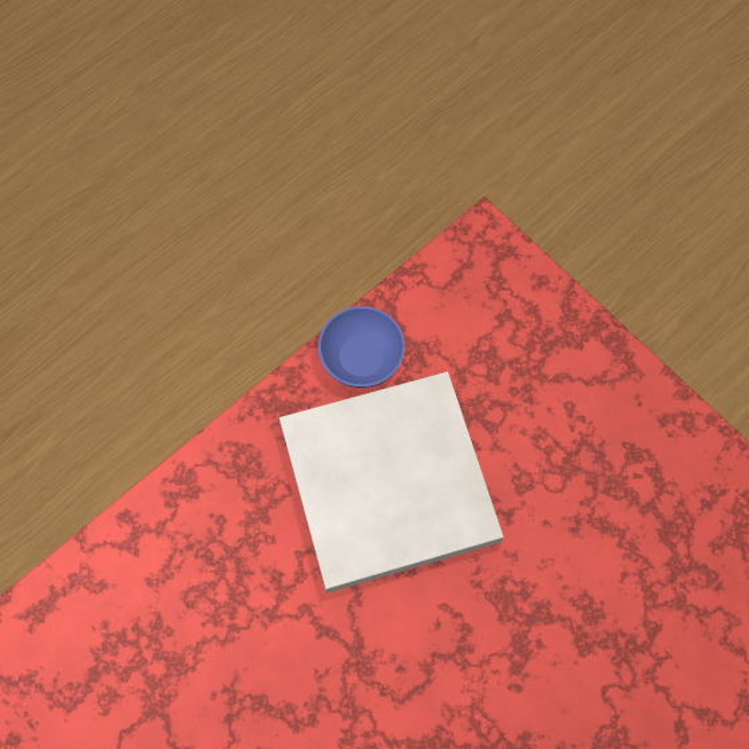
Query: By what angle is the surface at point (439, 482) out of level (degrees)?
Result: 0 deg
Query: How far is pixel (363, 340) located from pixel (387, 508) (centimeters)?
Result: 22 cm
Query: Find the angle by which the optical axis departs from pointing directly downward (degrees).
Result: 20 deg
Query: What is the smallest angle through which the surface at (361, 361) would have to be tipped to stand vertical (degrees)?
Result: 90 deg
